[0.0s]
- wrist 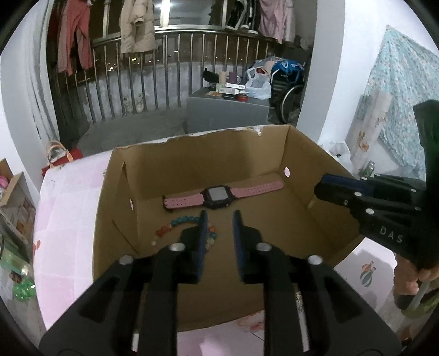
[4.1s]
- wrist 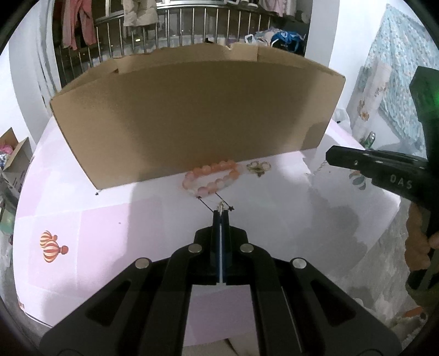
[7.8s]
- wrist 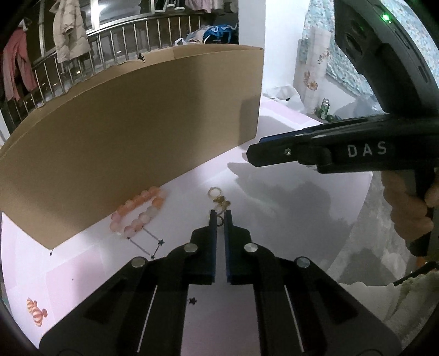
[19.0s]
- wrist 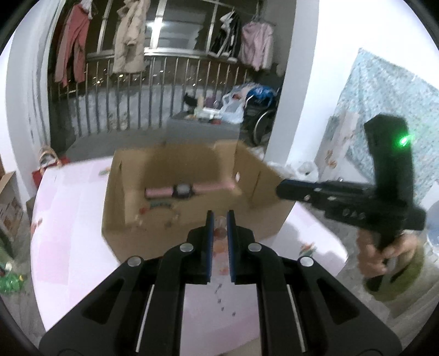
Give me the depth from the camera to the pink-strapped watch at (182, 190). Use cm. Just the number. 35.8
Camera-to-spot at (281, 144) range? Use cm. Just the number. 138.5
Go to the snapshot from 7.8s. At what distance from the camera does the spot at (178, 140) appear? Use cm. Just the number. 13.7
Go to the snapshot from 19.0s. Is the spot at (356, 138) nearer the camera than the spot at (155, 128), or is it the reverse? spot at (356, 138)
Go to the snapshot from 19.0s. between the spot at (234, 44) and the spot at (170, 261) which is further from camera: spot at (234, 44)
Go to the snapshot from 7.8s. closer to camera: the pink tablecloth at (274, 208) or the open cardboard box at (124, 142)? open cardboard box
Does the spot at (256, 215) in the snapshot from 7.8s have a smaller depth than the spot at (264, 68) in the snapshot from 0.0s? Yes.
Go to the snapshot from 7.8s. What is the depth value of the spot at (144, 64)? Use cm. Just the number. 23.2
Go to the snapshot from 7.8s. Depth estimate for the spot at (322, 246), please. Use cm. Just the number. 10.5
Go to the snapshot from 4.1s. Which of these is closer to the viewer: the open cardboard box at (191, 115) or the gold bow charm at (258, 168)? open cardboard box
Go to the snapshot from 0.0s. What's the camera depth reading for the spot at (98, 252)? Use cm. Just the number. 9.2
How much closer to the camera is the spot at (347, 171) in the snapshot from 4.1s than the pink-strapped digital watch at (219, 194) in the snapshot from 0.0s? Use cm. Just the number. 8.0
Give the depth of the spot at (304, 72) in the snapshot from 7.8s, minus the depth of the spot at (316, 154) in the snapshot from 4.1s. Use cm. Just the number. 95.5
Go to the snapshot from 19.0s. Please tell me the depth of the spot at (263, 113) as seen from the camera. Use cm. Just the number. 163.4
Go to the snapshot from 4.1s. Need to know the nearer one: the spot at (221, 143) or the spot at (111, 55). spot at (221, 143)
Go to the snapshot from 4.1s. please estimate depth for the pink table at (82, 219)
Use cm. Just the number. 12.9
